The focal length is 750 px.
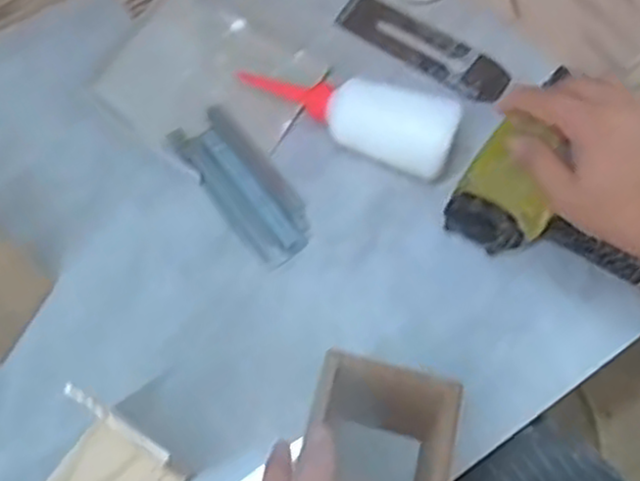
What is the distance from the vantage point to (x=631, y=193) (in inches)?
16.83

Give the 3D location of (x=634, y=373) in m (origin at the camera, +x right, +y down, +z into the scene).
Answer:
(0.526, 0.222, 1.255)

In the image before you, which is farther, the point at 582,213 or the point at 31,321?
the point at 31,321

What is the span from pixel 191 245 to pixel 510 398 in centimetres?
26.5

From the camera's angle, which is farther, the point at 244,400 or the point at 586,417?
the point at 586,417

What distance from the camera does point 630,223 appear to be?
0.432m

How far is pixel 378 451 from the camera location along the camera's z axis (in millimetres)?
518

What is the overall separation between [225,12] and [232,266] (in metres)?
0.224

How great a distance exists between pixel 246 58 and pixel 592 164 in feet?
1.010

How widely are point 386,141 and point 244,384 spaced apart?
0.695ft

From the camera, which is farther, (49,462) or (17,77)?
(17,77)

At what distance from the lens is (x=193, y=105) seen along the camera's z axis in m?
0.613

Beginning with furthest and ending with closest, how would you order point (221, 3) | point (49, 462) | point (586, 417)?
point (586, 417) > point (221, 3) > point (49, 462)

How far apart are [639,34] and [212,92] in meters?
0.330

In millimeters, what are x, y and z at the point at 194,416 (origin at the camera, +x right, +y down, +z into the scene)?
(-90, 126, 534)

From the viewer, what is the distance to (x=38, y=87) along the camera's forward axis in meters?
0.601

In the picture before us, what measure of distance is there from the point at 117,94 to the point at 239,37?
0.374 ft

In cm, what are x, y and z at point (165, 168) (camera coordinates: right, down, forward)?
(-12.1, -5.6, 58.9)

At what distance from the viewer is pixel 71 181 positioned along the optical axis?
22.85 inches

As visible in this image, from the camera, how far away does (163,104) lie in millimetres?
608

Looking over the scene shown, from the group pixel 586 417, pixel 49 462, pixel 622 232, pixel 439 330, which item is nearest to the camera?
pixel 622 232

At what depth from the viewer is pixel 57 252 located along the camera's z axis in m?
0.561

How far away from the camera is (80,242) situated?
1.855ft
